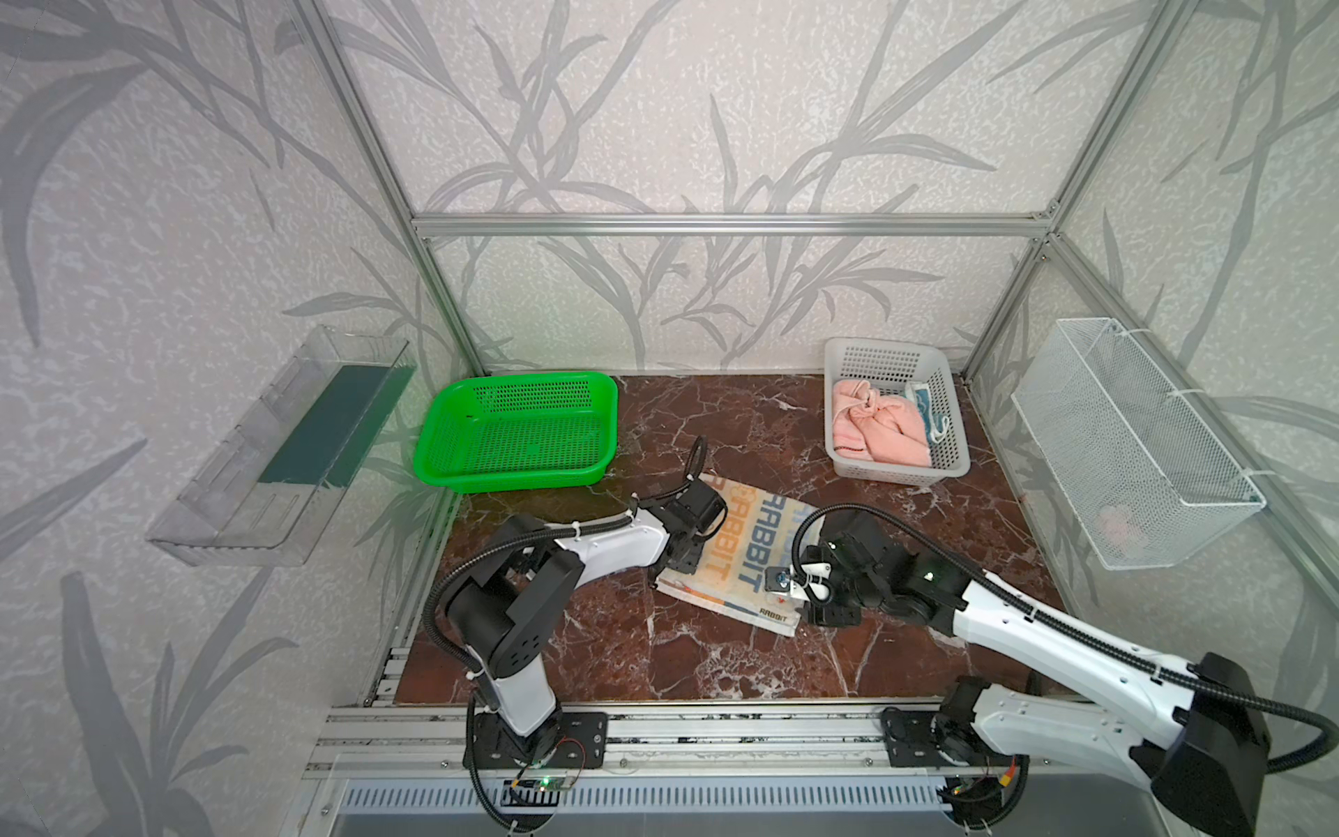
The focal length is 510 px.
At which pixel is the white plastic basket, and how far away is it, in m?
(890, 366), 1.196 m
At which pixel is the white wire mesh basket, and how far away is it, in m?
(1165, 497), 0.614 m
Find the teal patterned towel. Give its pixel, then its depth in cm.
(937, 427), 104.4 cm
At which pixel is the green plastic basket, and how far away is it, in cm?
(481, 431), 113.6 cm
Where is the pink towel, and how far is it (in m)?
(868, 425), 1.072 m
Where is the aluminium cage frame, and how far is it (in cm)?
(1317, 551), 55.2 cm
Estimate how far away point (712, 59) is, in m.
0.784
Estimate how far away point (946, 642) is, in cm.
84.7
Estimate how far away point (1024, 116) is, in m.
0.847
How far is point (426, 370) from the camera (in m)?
1.058
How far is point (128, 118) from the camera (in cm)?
51.0
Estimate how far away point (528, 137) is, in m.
0.869
